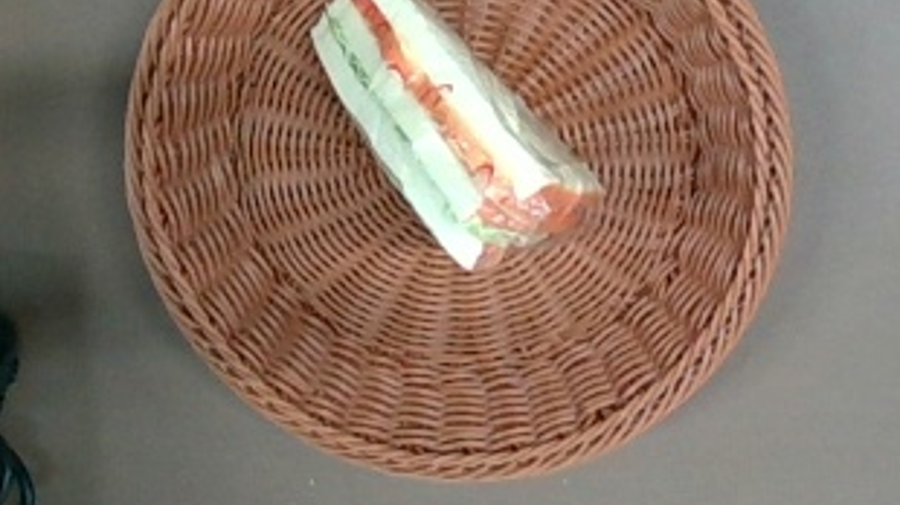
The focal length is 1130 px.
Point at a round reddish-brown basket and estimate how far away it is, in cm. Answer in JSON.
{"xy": [277, 268], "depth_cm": 54.7}
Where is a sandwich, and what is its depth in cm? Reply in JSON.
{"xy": [451, 117], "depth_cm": 43.8}
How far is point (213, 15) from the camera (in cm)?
48.9
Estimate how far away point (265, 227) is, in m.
0.543
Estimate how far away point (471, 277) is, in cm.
54.2
